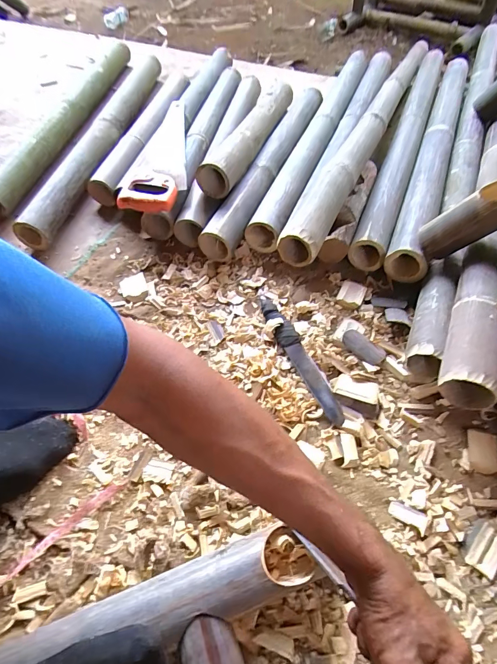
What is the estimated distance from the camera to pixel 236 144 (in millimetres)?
794

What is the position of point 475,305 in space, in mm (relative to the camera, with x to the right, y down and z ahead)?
(331, -38, 524)

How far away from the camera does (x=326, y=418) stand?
1.857 ft

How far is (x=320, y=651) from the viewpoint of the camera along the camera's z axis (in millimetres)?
411

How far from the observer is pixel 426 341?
0.558 metres

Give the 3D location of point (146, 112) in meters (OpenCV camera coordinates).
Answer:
(-0.277, -0.594, 0.974)

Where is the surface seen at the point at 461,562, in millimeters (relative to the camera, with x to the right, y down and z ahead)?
(271, 293, 457)

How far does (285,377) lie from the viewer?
604 millimetres

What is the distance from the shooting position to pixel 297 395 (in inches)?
22.96

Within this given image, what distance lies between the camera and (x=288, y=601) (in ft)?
1.441

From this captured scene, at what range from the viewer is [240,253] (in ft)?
2.504

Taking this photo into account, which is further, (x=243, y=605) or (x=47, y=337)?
(x=243, y=605)

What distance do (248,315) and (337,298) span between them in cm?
17.6

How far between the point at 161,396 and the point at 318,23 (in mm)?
2369

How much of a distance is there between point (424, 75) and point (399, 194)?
64.8 centimetres

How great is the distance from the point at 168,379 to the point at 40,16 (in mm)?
2665

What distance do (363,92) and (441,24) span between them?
1.270 meters

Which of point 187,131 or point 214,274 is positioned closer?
point 214,274

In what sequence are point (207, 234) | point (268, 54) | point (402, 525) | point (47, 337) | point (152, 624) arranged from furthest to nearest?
1. point (268, 54)
2. point (207, 234)
3. point (402, 525)
4. point (152, 624)
5. point (47, 337)

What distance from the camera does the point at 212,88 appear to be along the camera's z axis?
102.6 cm

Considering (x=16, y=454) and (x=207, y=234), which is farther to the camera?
(x=207, y=234)

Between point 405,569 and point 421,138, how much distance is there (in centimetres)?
94.5

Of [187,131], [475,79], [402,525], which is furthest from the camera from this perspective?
[475,79]
